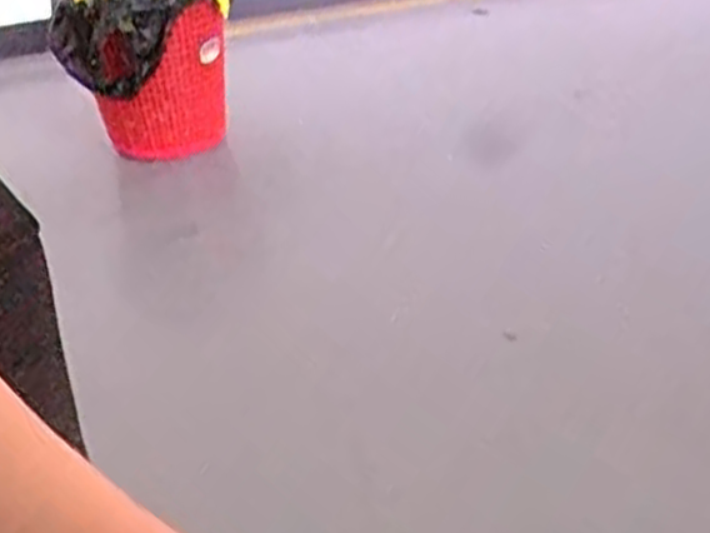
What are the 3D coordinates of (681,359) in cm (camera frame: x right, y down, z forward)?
(43.0, 12.3, 123.8)

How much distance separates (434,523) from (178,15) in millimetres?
1114

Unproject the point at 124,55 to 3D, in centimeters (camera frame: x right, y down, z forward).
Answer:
(-33.1, -30.2, 135.4)

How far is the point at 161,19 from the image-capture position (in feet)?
4.414

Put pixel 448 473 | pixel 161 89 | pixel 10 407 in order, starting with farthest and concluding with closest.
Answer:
pixel 448 473 > pixel 161 89 > pixel 10 407

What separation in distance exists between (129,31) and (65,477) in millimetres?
1052

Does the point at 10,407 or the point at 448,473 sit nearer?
the point at 10,407

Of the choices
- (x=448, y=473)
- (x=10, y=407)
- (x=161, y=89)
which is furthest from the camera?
(x=448, y=473)

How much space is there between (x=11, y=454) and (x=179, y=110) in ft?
3.505

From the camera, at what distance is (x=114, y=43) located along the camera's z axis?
4.443 feet

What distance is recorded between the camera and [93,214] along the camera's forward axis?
1823mm

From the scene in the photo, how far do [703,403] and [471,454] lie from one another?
2.404 feet

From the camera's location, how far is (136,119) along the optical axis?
4.801 ft

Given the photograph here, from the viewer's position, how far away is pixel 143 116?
1460 mm

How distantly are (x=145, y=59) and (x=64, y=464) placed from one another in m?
1.027

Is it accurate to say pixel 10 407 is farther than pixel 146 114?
No

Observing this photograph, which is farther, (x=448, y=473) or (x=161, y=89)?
(x=448, y=473)

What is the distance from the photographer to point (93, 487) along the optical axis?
419 mm

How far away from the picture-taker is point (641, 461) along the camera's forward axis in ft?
4.592

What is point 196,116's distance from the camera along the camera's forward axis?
1432mm

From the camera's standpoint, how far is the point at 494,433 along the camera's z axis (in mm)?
1789

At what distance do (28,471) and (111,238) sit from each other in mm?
1447

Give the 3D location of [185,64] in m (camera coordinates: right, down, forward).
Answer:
(-0.251, -0.298, 1.400)
